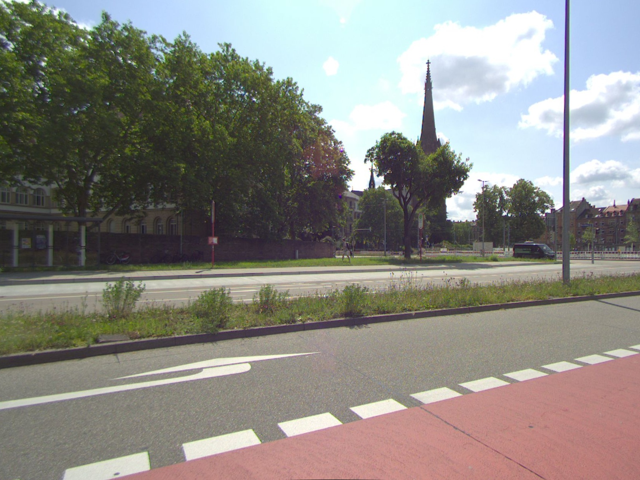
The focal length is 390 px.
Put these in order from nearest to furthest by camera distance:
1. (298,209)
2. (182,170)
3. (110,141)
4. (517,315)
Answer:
(517,315), (110,141), (182,170), (298,209)

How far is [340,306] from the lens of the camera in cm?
749

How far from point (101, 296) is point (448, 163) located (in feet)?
100

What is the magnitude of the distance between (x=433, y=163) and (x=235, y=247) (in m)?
20.6

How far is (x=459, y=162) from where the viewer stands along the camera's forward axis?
33.5 meters

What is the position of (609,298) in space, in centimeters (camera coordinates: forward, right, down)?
(1023, 778, 151)

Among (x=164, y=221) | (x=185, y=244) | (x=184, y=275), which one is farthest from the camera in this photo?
(x=164, y=221)

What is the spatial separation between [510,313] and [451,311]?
121 centimetres

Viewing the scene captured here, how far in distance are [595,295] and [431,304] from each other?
5.70 meters

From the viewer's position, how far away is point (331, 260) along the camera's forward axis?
25.9m

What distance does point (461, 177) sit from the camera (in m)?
33.0

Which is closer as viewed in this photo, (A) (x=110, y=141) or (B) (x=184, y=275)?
(B) (x=184, y=275)

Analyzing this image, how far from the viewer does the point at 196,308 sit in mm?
6999

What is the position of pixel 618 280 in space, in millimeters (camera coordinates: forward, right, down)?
(12754, 10007, 1302)

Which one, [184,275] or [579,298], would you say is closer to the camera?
[579,298]

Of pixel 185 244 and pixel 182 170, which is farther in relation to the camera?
pixel 185 244

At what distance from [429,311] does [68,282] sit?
47.1 feet

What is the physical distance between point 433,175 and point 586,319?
2622 centimetres

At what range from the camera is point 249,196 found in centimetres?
3926

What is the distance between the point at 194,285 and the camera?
1518 centimetres

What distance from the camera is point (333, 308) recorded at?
7603 millimetres

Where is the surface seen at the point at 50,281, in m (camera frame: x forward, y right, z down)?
(15.93, -10.54, 1.56)

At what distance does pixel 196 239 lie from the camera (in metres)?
35.9
